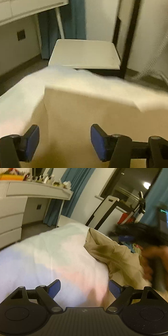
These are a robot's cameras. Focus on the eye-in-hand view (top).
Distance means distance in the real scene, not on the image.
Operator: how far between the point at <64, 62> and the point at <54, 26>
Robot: 79.6 centimeters.
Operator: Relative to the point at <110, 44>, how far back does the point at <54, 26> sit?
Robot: 45.8 centimeters.
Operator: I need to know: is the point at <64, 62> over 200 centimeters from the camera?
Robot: No.
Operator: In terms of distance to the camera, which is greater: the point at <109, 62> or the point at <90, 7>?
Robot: The point at <90, 7>.
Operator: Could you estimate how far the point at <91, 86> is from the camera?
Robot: 32.6 centimeters.
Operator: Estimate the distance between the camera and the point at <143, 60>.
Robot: 137.3 centimeters.
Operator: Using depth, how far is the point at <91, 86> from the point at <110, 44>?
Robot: 81.8 centimeters.
